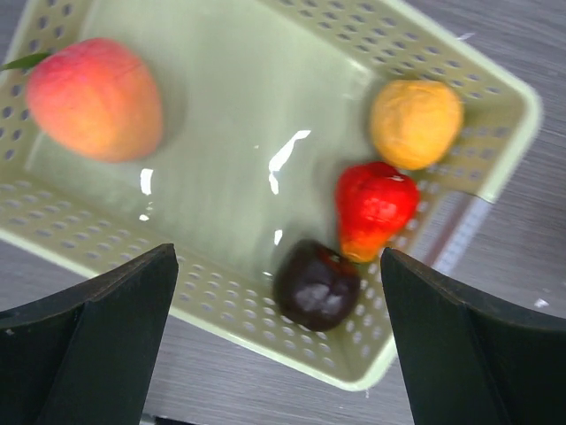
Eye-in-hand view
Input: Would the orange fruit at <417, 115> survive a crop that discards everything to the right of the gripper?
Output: no
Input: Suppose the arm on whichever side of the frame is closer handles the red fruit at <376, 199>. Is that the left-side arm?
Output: no
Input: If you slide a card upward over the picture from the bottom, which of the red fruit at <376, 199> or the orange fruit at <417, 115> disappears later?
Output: the orange fruit
